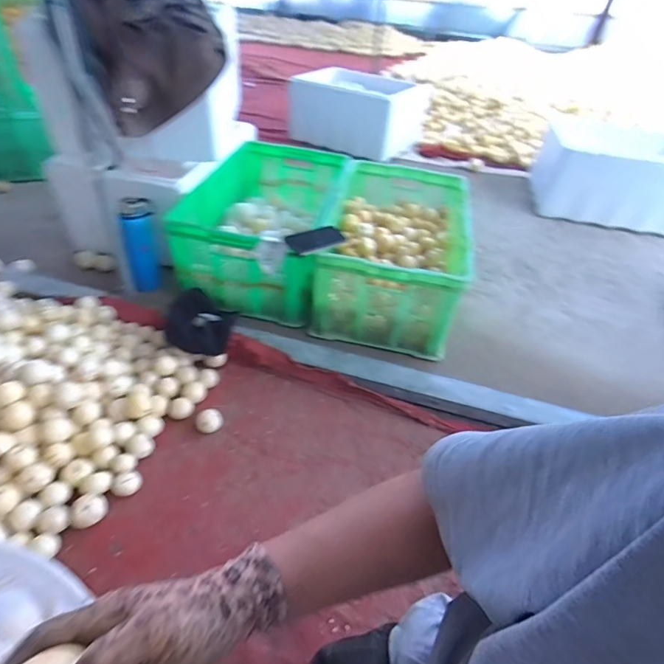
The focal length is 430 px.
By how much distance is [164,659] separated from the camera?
0.24 meters

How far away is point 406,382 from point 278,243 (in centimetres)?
46.2

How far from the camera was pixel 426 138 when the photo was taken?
7.492ft

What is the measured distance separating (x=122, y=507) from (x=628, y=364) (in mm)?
1332

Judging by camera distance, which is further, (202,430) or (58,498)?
(202,430)

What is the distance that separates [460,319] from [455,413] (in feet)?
1.08

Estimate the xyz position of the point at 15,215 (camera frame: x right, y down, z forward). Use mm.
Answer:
(-1039, -383, 1383)

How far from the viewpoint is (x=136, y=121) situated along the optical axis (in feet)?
3.32

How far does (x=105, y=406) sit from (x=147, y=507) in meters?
0.24

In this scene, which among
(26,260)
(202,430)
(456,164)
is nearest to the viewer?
(202,430)

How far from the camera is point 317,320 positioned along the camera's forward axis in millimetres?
1196

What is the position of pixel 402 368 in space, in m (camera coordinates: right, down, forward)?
(0.180, 0.093, 1.093)

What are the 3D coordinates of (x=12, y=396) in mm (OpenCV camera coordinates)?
(-619, 125, 820)

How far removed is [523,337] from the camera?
125.8 cm

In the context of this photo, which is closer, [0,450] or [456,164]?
[0,450]

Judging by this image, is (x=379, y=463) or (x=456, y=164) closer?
(x=379, y=463)

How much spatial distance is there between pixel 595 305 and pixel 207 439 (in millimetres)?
1317

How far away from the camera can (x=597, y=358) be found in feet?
4.06

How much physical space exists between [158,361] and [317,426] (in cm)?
40.5

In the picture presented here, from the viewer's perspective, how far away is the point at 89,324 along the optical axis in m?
1.05

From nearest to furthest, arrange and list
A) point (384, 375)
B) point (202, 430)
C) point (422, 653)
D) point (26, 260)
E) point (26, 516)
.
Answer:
point (422, 653) < point (26, 516) < point (202, 430) < point (384, 375) < point (26, 260)

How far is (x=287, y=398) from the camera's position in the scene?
1030 mm

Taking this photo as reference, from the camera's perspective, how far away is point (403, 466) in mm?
917
